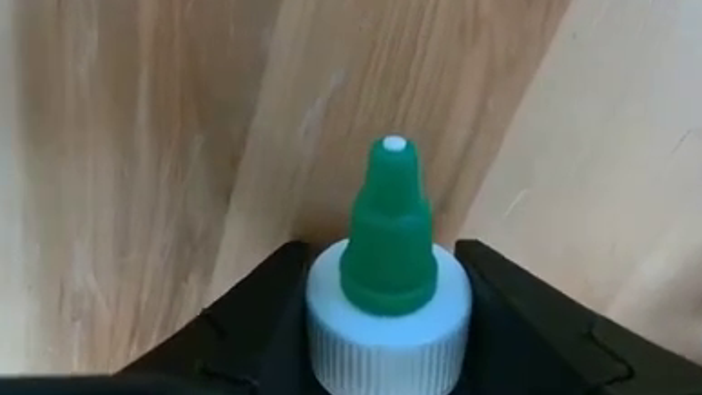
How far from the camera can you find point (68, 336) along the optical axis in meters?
0.114

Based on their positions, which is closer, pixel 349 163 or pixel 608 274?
pixel 349 163

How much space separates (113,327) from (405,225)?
6.6 centimetres

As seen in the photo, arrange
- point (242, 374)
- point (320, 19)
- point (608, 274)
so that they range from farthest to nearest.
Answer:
1. point (608, 274)
2. point (320, 19)
3. point (242, 374)

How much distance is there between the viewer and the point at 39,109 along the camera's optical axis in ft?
0.284

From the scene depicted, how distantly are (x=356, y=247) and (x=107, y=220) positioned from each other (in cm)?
4.5

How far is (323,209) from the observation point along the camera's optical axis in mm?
107

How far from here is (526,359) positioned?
2.97 inches

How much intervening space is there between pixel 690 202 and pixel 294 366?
8.9cm

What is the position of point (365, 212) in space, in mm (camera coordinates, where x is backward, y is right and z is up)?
(-85, 2, -2)

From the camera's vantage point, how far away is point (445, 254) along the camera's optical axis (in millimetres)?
97

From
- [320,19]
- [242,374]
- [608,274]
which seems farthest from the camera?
[608,274]

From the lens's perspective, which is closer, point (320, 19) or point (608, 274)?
point (320, 19)

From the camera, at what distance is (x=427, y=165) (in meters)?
0.105

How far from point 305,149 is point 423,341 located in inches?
1.43

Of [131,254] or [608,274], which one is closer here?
[131,254]

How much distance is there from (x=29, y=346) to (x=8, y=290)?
0.049ft

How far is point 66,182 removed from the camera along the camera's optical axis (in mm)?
95

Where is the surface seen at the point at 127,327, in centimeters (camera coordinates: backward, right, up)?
(-11.5, -4.4, -2.5)

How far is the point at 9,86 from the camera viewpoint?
3.30 inches

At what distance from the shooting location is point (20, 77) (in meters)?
0.083

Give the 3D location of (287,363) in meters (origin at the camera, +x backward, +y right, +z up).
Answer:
(-0.081, -0.009, -0.023)

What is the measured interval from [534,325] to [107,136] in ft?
0.223
